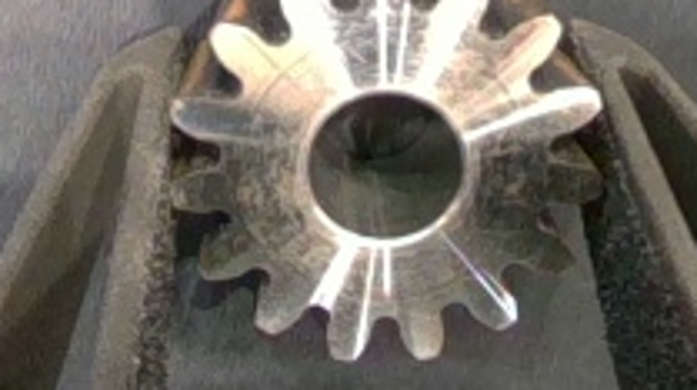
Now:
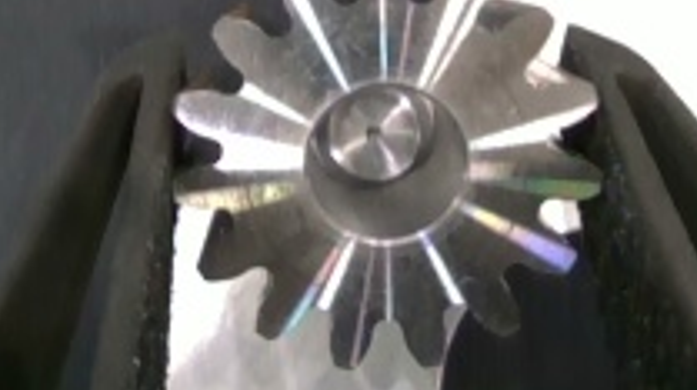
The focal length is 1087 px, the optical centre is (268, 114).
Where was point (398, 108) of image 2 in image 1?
moved
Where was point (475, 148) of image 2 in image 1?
moved
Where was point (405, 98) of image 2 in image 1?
moved
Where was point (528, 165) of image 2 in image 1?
moved
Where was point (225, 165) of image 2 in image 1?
moved
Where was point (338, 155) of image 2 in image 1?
moved
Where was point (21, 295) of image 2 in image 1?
on the gripper
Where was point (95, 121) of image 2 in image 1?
on the gripper
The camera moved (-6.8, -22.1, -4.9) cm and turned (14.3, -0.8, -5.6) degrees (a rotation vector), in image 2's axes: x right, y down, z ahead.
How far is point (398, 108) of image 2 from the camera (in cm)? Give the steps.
Match in image 1: it moved, so can't triangulate
Estimated depth ~ 10.5 cm
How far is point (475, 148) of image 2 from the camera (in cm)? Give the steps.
Match in image 1: it moved, so can't triangulate
Estimated depth ~ 10.5 cm
